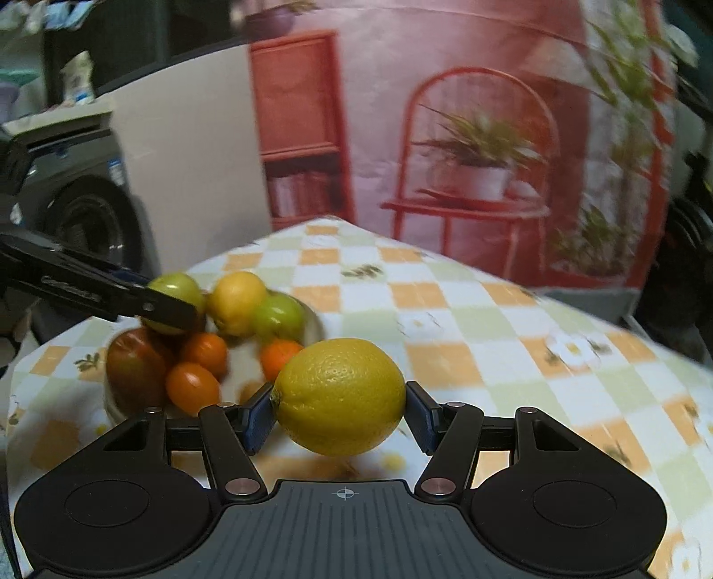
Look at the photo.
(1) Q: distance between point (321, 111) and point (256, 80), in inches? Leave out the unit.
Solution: 6.8
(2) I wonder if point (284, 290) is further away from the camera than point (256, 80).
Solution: no
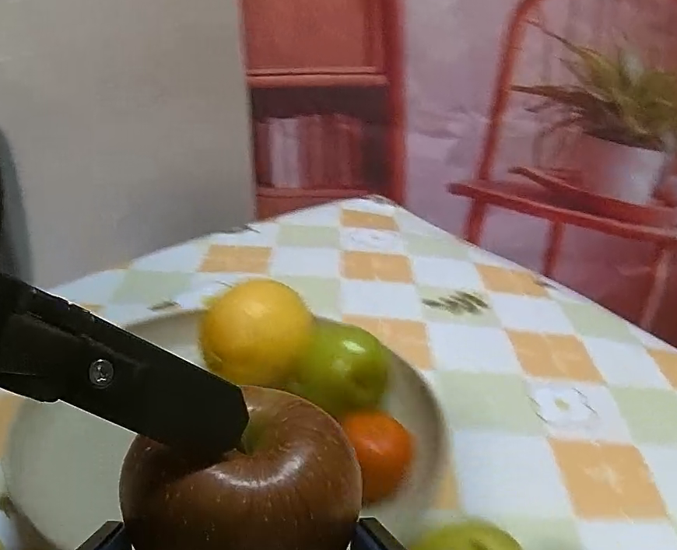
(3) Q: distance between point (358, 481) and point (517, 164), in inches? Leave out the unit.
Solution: 28.8
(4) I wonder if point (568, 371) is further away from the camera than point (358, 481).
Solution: yes
